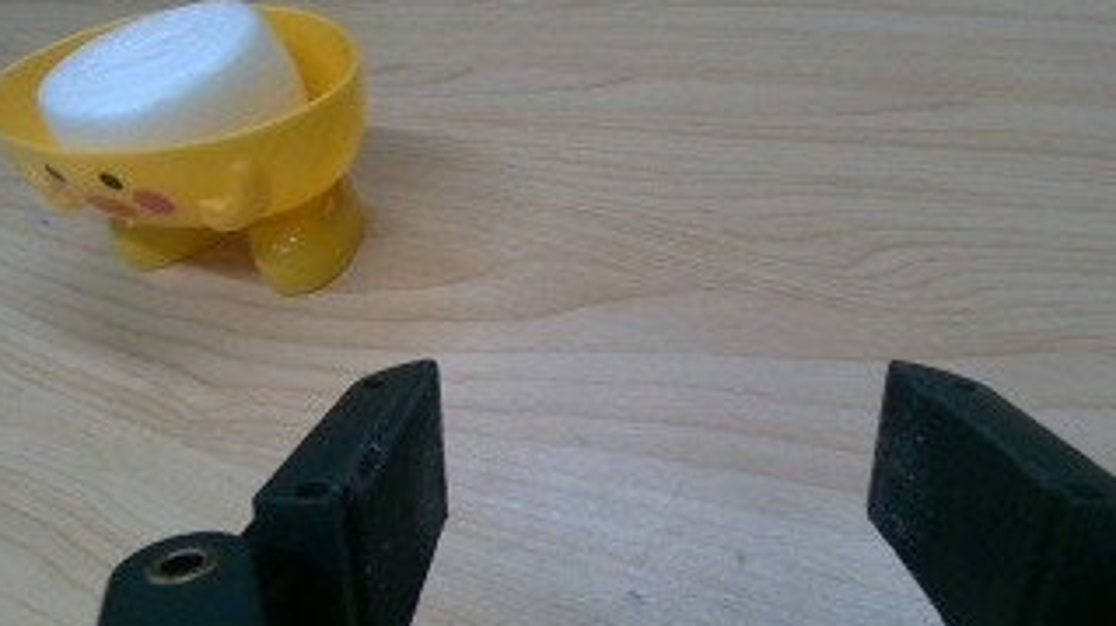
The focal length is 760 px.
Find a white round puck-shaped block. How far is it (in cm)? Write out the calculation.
Position in the image: (183, 78)
Edge pixels: (44, 109), (285, 49)
Size in the image = sqrt((285 - 44)**2 + (109 - 49)**2) = 248 px
Physical size ~ 6.2 cm
Distance from the camera = focal length * physical size / size in the image = 760 * 6.2 / 248 = 19.0 cm
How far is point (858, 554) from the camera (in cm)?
15.0
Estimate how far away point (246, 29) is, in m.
0.203
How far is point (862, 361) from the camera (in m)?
0.178
